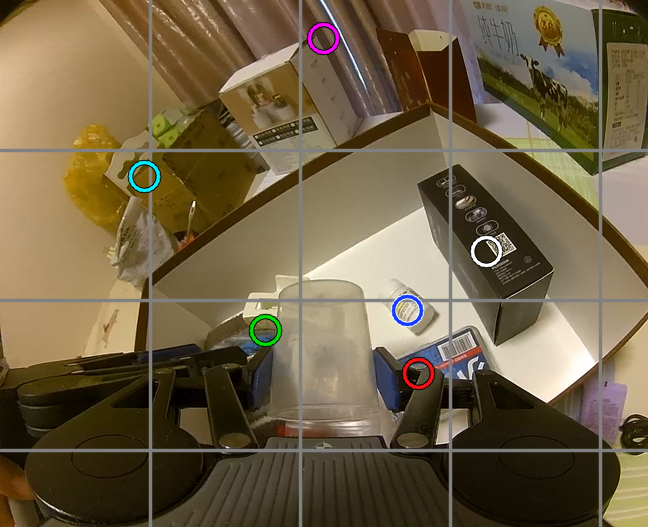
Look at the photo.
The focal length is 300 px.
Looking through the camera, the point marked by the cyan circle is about 35.0 inches away.
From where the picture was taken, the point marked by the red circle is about 3.8 inches away.
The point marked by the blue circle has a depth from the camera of 9.4 inches.
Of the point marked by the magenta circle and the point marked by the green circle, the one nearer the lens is the point marked by the green circle.
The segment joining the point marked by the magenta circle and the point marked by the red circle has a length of 53.7 inches.
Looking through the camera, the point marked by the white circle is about 6.9 inches away.
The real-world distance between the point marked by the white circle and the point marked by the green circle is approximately 8.5 inches.
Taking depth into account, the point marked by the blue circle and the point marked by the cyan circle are 40.6 inches apart.
